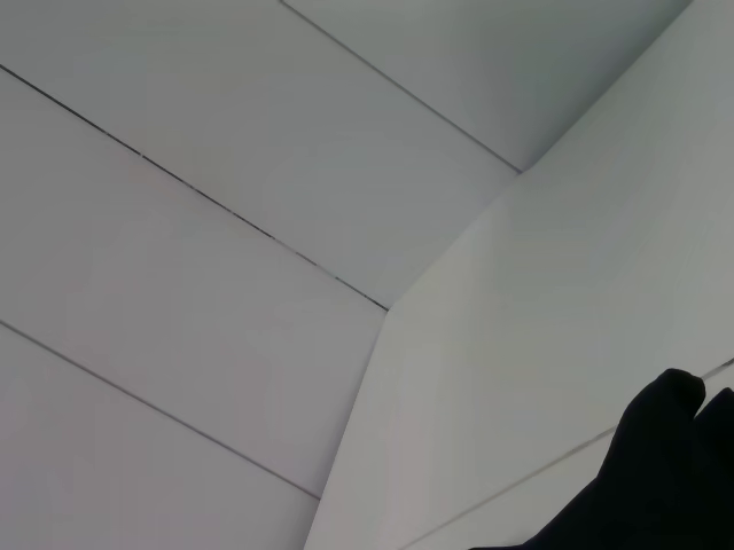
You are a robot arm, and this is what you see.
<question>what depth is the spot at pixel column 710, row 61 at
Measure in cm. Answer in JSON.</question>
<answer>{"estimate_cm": 71}</answer>
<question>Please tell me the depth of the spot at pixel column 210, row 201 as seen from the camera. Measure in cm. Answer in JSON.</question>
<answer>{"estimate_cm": 120}</answer>
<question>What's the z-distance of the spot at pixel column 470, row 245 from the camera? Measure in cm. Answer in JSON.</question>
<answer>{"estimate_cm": 109}</answer>
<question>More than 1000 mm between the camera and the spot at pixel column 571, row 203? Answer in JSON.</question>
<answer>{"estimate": false}</answer>
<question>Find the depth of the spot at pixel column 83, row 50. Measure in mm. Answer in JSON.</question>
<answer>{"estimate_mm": 1066}</answer>
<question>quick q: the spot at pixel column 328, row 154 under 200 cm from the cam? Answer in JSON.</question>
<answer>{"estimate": true}</answer>
